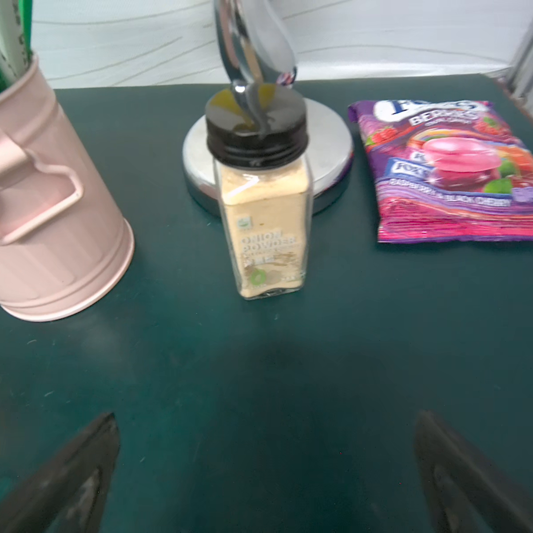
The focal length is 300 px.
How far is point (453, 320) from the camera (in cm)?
19.2
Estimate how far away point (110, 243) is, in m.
0.206
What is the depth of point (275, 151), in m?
0.135
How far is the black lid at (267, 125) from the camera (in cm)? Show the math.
True size ≈ 4.5 cm
Edge pixels: (207, 130), (306, 123)
Size in the image = √((306 - 207)² + (130 - 123)²) = 99 px
Depth = focal length × true size / size in the image = 300 × 4.5 / 99 = 13.6 cm
